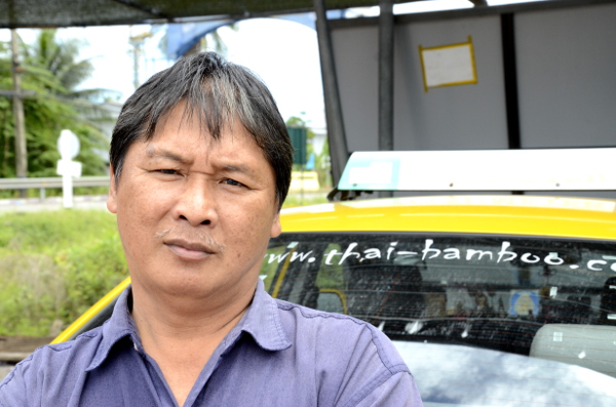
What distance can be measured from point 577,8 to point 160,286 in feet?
13.7

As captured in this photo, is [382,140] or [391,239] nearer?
[391,239]

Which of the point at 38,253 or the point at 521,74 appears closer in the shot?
the point at 521,74

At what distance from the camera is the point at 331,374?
1.12 metres

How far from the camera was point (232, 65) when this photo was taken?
1.28m

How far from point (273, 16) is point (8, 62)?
20171mm

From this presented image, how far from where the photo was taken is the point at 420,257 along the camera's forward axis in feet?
7.02

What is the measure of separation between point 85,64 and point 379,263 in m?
28.8

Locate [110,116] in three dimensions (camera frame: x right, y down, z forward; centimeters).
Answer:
(-854, -377, 3075)

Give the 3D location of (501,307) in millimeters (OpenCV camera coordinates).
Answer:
(541, 290, 1988)

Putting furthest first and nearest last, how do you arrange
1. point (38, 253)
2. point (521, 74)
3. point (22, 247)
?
point (22, 247) > point (38, 253) > point (521, 74)

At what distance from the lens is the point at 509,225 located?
2.10m

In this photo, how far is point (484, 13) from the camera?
485 cm

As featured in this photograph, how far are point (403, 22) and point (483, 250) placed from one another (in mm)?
3382

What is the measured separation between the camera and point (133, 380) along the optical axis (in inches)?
46.8

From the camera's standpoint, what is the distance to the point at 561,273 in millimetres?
1988

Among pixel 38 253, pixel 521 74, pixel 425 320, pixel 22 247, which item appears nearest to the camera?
pixel 425 320

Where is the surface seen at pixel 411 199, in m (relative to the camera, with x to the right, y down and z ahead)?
(0.37, -0.01, 2.57)

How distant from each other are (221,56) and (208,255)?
1.30 ft

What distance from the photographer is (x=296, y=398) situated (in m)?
1.11

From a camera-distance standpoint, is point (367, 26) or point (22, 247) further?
point (22, 247)

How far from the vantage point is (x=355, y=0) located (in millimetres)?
5805

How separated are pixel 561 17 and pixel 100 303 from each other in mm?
3632
